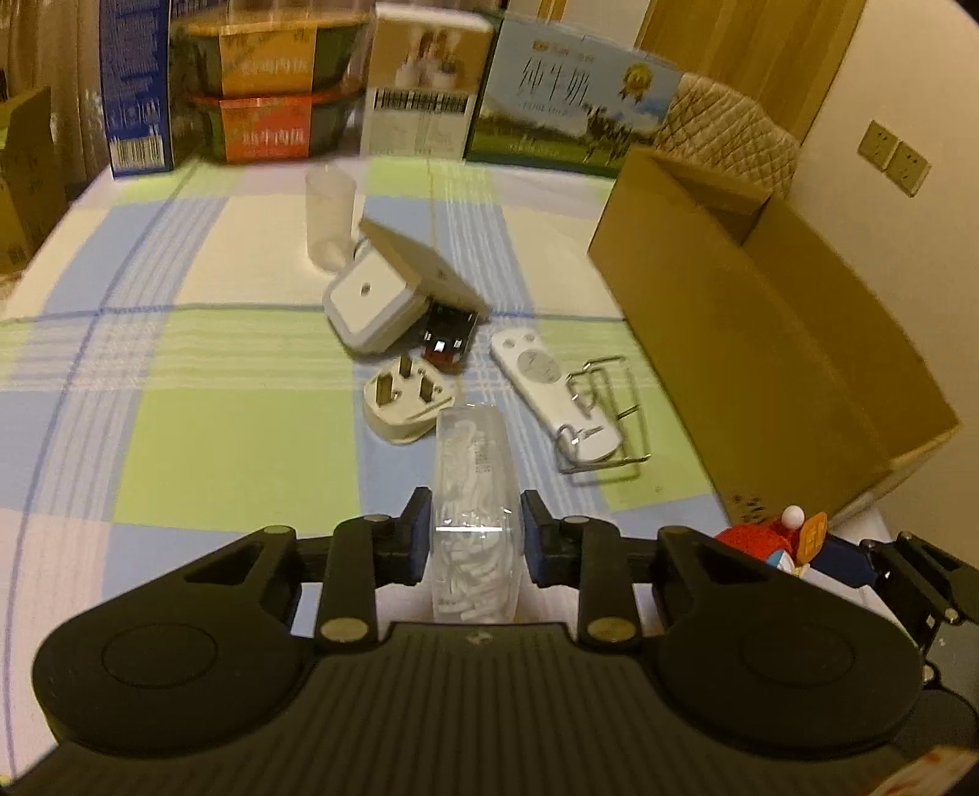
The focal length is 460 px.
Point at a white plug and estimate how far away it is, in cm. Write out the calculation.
Position in the image: (407, 401)
Endpoints: (375, 434), (433, 364)
Size in pixels = sqrt((433 - 375)^2 + (434 - 364)^2) = 91 px
Actual size ≈ 5.7 cm
Depth = focal length * actual size / size in pixels = 460 * 5.7 / 91 = 28.8 cm
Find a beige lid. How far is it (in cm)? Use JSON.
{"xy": [422, 269], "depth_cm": 30.3}
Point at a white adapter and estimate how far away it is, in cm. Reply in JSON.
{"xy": [372, 304], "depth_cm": 29.1}
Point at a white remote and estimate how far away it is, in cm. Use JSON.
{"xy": [554, 392], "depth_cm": 30.1}
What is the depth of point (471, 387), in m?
0.309
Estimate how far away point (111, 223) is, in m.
0.333
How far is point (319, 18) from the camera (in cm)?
33.9
